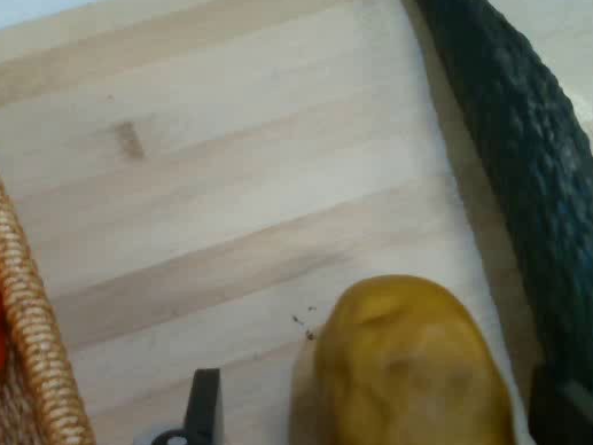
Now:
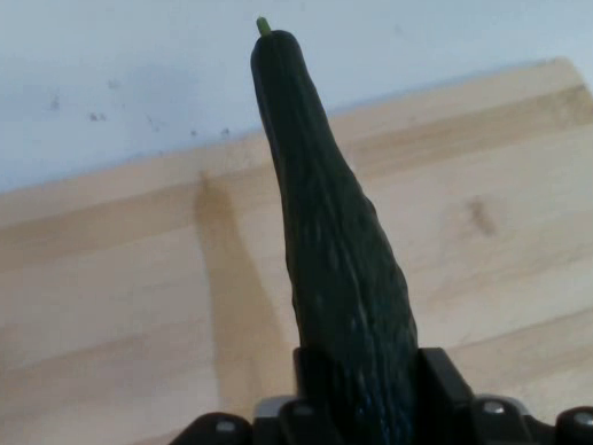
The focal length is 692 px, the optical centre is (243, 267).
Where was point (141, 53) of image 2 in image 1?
out of view
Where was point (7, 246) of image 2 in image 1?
[137, 41]
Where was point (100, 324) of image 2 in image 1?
[244, 107]
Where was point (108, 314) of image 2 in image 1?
[252, 98]
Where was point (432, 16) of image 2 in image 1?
out of view
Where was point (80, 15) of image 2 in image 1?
out of view
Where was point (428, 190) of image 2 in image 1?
out of view
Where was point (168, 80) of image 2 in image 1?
out of view
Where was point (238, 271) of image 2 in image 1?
[384, 47]
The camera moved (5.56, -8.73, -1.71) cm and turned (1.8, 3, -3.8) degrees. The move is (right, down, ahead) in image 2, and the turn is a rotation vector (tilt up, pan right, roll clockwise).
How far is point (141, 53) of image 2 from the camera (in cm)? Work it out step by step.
Same point in image 1: out of view, so can't triangulate
Estimated depth ≈ 41.1 cm
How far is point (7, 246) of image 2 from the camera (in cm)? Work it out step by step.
Same point in image 1: (137, 41)
Lens distortion: small
Corrected for the turn = (137, 41) rotated by (-1.8, -3, 3.8) degrees = (115, 55)
Shift in y = 55 − 246 = -191 px
Pixels from centre = 55 − 267 = -212 px
Depth = (focal length × move down − pixels from centre × move ahead) ÷ shift = (692 × (-8.73) − (-212) × (-1.71)) ÷ (-191) = (-6041.16 − 362.52) ÷ (-191) = -6403.68 ÷ (-191) = 33.5 cm
